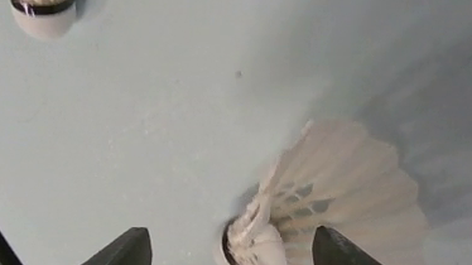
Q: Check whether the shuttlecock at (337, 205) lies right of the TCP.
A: Yes.
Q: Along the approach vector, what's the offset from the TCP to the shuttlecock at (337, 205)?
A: ~1.7 cm.
